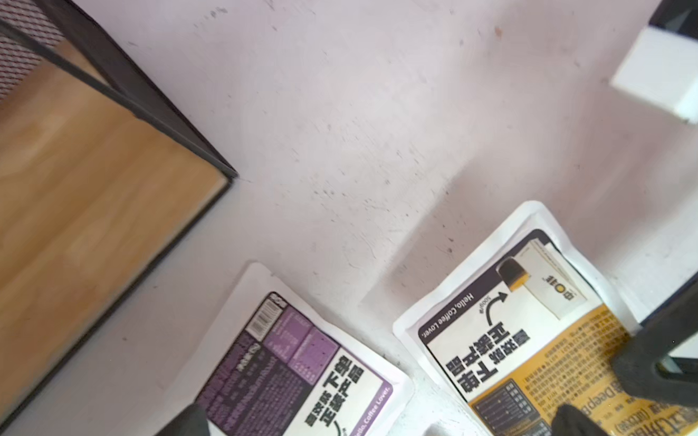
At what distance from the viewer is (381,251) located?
0.743 ft

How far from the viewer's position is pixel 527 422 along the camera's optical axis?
6.05 inches

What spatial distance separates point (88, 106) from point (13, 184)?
0.067 meters

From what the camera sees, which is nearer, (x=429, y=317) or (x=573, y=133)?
(x=429, y=317)

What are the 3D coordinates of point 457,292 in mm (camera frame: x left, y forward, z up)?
(-54, 171, -35)

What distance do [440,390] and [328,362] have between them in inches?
2.74

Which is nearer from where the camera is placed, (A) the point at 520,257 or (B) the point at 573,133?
(A) the point at 520,257

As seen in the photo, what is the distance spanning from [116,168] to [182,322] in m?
0.102

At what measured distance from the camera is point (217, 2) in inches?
10.60

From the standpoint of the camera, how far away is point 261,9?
0.264 metres

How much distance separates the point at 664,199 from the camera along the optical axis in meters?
0.207

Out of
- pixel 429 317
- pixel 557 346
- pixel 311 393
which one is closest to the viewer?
pixel 557 346

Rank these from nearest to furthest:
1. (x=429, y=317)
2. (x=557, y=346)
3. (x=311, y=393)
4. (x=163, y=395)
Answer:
1. (x=557, y=346)
2. (x=429, y=317)
3. (x=311, y=393)
4. (x=163, y=395)

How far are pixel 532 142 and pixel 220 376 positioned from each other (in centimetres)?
24.0

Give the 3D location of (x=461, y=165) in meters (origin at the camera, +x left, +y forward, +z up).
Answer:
(-0.074, 0.227, 0.032)

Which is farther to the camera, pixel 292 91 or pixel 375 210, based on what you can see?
pixel 292 91

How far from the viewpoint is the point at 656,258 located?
0.664 feet

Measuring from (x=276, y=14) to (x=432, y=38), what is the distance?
113mm

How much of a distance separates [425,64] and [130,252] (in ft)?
0.734

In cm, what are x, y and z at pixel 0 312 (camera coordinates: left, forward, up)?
(21.6, 23.8, -5.6)

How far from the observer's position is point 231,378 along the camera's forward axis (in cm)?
21.7

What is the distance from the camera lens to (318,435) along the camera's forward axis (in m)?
0.207

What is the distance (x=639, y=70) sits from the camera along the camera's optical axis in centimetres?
12.2
